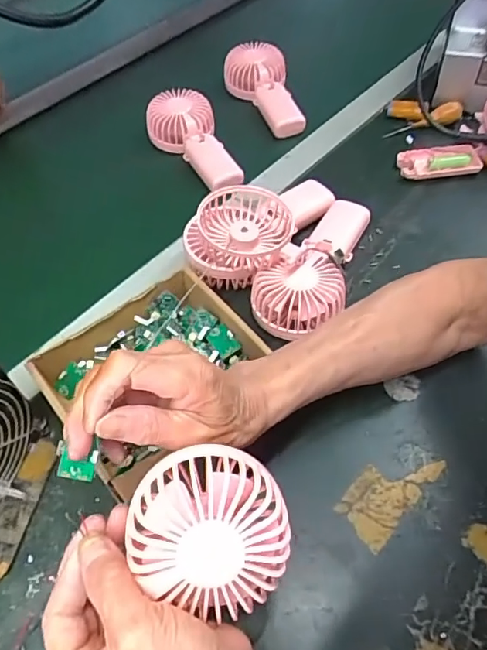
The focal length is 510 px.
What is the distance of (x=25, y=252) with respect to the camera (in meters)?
0.66

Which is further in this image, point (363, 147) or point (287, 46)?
point (287, 46)

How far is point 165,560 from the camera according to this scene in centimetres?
25.7

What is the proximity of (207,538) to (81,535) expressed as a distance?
2.93 inches

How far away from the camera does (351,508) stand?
392mm

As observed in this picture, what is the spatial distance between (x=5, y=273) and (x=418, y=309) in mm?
526

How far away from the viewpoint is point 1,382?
0.37 metres

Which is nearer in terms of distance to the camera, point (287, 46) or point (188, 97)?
point (188, 97)

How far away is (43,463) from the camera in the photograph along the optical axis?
0.42 metres

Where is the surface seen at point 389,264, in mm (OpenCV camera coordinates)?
(151, -63, 528)

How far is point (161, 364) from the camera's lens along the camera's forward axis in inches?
10.98

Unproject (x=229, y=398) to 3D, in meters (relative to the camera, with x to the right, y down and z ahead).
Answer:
(-0.009, 0.045, 0.313)

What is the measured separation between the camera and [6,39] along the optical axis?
3.343 feet

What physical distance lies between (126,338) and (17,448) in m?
0.12

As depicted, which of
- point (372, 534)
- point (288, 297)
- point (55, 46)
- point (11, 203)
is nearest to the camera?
point (372, 534)

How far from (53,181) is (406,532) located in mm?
538

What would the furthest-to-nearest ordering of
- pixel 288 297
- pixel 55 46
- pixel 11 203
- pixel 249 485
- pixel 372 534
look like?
pixel 55 46 → pixel 11 203 → pixel 288 297 → pixel 372 534 → pixel 249 485

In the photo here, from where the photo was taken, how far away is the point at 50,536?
390mm

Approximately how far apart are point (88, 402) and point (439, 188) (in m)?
0.49

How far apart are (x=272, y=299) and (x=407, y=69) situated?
0.45m

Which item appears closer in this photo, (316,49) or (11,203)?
(11,203)

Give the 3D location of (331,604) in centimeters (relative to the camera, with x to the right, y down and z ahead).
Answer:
(6.2, 19.6, 35.8)

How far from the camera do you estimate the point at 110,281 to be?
2.313 feet
